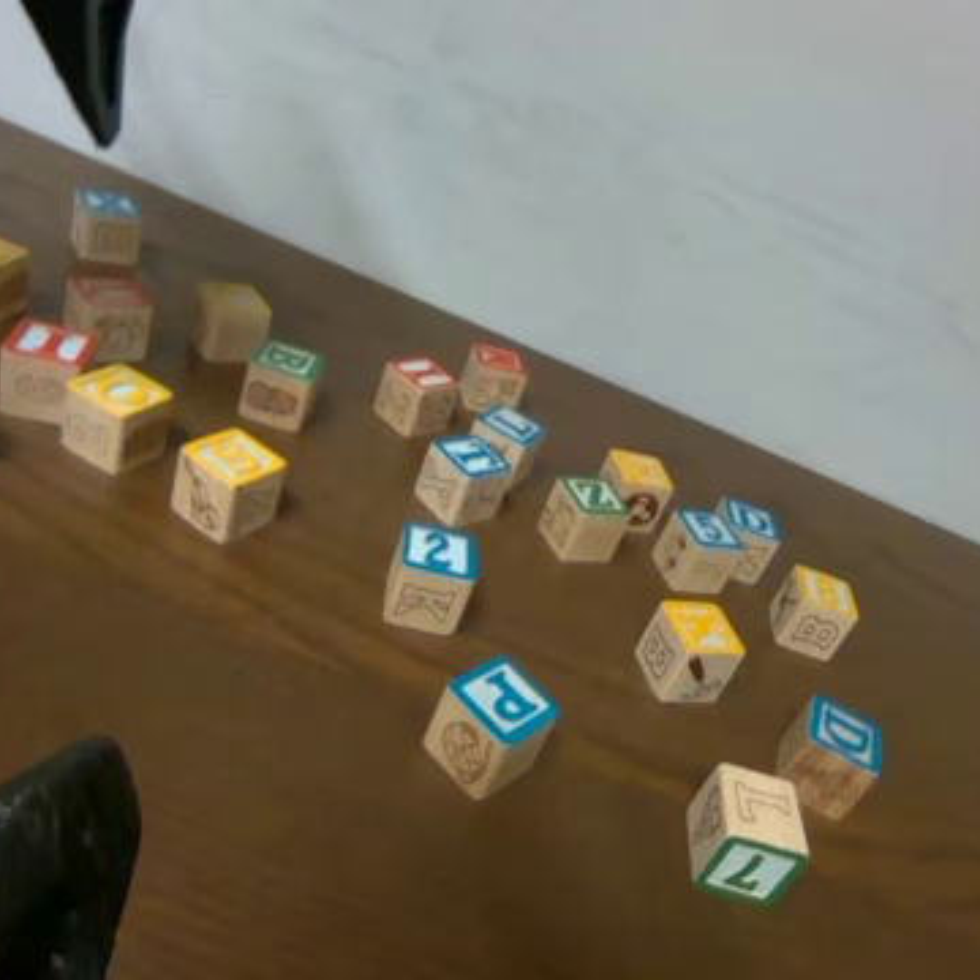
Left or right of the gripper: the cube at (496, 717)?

Horizontally, the cube at (496, 717) is offset from the gripper to the left.

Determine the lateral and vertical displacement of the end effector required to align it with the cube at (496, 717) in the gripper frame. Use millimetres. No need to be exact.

The alignment correction needed for the cube at (496, 717) in the end effector's frame is 25 millimetres left and 117 millimetres down.

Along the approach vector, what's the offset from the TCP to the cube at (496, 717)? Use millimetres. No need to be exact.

Depth-wise, along the approach, the cube at (496, 717) lies in front of the fingers by 159 millimetres.

